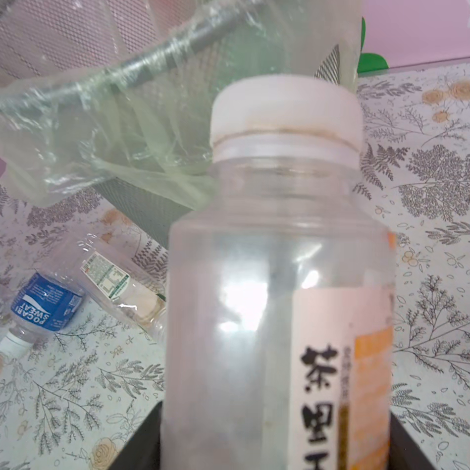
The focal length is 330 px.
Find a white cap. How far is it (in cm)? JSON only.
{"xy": [275, 116], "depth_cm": 7.1}
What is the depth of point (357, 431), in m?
0.063
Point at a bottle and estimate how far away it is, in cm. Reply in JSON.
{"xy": [275, 415], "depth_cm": 6.0}
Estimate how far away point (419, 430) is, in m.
0.282
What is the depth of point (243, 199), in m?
0.073
